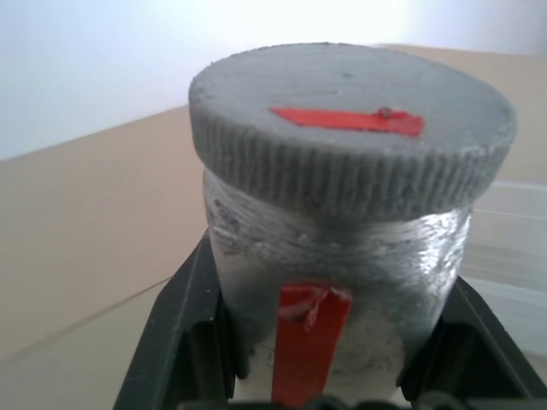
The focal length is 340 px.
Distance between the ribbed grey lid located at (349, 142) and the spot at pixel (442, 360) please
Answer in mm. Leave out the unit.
46
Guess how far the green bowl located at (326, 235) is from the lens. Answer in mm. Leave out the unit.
not in view
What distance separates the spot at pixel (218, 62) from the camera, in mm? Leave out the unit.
66
